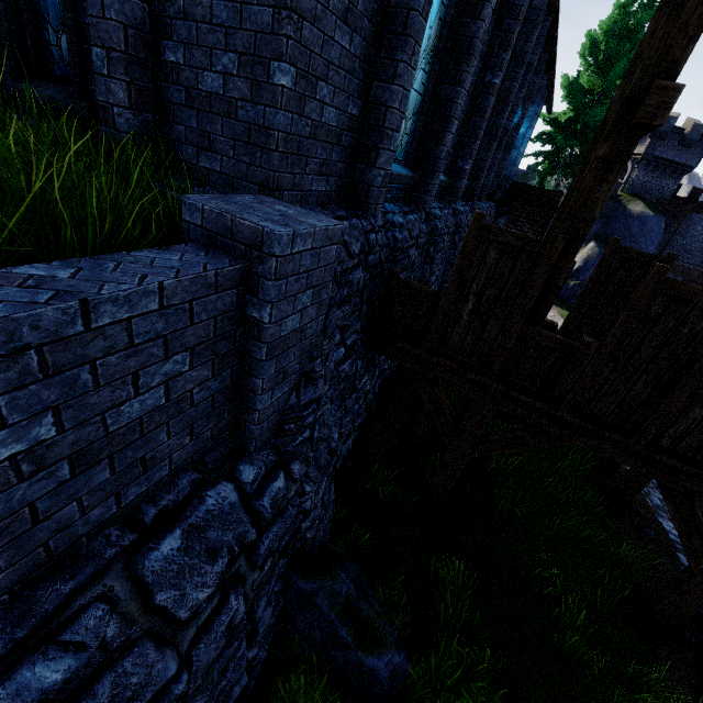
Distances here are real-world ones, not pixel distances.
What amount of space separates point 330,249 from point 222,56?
2.36m

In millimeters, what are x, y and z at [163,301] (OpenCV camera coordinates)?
(-1161, -308, 2166)

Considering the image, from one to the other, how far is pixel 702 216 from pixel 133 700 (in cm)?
5415

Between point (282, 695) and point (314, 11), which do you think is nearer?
point (314, 11)

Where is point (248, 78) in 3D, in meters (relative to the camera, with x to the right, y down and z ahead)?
(-1.03, -2.74, 3.53)

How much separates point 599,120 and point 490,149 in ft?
45.1

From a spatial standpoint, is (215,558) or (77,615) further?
(215,558)

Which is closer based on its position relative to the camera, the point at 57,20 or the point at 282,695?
the point at 282,695

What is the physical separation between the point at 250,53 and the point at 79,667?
5.02 metres

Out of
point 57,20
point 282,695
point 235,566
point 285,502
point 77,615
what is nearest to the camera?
point 77,615

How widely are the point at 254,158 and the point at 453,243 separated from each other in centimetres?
888

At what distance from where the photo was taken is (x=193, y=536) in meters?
2.87

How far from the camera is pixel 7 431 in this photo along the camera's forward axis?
1686 millimetres

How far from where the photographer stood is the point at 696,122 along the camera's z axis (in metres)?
32.4

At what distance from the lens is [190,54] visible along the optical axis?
12.2ft

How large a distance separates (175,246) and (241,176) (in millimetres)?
1807

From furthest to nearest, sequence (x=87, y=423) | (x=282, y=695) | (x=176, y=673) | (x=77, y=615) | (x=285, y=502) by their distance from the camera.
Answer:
(x=282, y=695)
(x=285, y=502)
(x=176, y=673)
(x=77, y=615)
(x=87, y=423)

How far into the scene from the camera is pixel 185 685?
9.36 ft

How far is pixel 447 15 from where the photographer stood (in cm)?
589

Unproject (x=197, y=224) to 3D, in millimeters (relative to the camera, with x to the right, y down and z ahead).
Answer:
(-1232, -1013, 2807)

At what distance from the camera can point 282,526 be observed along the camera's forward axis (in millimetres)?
3824

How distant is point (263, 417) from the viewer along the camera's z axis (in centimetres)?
343

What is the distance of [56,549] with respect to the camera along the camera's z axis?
2225 millimetres
